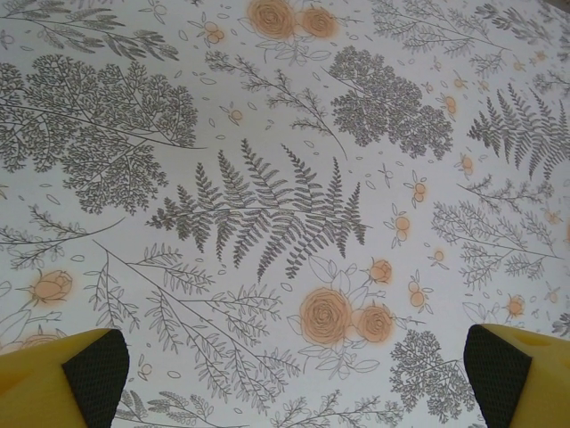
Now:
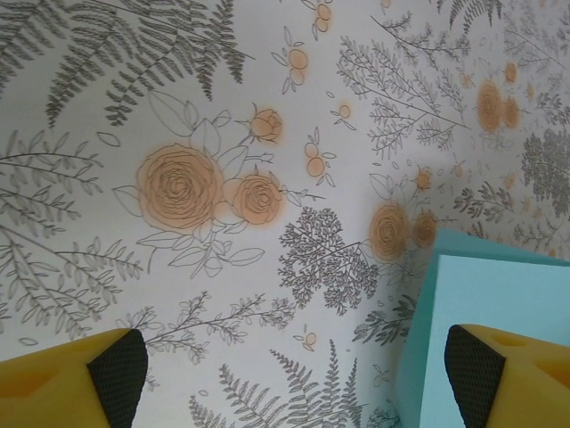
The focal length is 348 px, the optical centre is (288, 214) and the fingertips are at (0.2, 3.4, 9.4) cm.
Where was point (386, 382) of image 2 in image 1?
out of view
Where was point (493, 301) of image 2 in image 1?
out of view
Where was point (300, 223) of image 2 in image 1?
[406, 342]
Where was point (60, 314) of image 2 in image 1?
[254, 395]
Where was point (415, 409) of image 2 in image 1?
out of view
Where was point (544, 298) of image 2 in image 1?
out of view
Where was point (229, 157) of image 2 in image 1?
[355, 294]
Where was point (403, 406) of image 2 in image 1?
out of view
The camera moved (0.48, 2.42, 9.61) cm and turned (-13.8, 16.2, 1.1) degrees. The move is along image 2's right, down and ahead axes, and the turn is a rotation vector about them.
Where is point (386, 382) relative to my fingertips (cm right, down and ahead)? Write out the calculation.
In image 1: out of view, so can't triangulate
Estimated depth ≈ 24.7 cm
Right of the camera = (x − centre x) × depth / focal length = (386 − 288) × 24.7 / 348 = 7.0 cm
Down from the camera = (y − centre y) × depth / focal length = (382 − 214) × 24.7 / 348 = 11.9 cm
Offset = (right, down, depth) − fingertips = (7.0, 11.9, 24.7) − (0.2, 3.4, 9.4) = (6.8, 8.5, 15.3) cm
Between the fingers? no
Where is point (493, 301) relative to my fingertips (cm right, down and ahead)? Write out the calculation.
In image 1: out of view, so can't triangulate
Estimated depth ≈ 20.0 cm
Right of the camera = (x − centre x) × depth / focal length = (493 − 288) × 20.0 / 348 = 11.8 cm
Down from the camera = (y − centre y) × depth / focal length = (301 − 214) × 20.0 / 348 = 5.0 cm
Offset = (right, down, depth) − fingertips = (11.8, 5.0, 20.0) − (0.2, 3.4, 9.4) = (11.6, 1.6, 10.6) cm
Between the fingers? no
